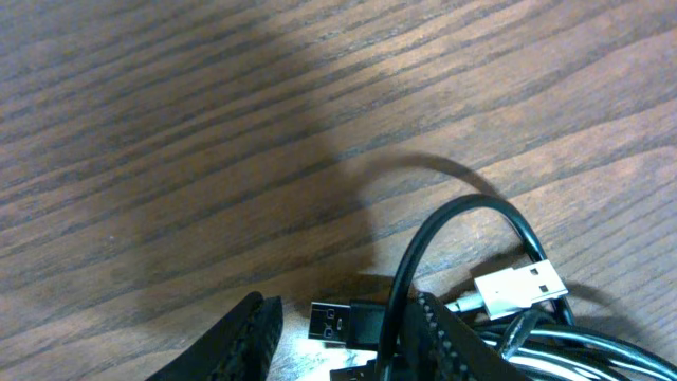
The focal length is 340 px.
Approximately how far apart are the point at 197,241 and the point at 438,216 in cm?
8.0

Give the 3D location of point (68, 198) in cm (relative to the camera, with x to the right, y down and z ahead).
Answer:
(-8.6, 0.2, 10.7)

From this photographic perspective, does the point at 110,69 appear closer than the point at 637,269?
Yes

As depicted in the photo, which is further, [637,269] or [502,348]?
[637,269]

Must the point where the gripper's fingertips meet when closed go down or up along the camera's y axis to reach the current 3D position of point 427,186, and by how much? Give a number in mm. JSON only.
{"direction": "up", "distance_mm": 35}

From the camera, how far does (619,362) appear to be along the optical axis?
0.372 feet

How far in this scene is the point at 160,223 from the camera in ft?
0.36

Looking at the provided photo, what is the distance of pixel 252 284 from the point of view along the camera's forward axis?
114 mm

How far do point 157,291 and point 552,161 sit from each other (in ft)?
0.47

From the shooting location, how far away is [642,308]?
0.13 meters

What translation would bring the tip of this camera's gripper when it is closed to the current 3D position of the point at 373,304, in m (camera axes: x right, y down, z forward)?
(0.012, 0.004, 0.019)

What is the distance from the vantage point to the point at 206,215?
0.368 feet

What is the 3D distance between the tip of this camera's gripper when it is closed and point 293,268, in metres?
0.03

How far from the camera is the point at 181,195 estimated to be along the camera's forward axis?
111 millimetres

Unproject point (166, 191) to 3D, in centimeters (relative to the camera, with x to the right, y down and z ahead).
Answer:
(-5.6, 0.0, 11.1)

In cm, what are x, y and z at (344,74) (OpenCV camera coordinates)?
(0.1, -3.9, 11.6)

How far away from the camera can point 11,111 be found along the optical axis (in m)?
0.10

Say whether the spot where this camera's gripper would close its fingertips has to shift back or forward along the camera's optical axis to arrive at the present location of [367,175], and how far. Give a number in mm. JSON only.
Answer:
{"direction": "forward", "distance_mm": 22}

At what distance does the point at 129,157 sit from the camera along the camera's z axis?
0.11m

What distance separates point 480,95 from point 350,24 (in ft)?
0.17

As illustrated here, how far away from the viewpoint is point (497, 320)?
0.386ft

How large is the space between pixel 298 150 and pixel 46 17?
88 mm

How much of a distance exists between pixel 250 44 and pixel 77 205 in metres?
0.07

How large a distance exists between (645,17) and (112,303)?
0.21 metres
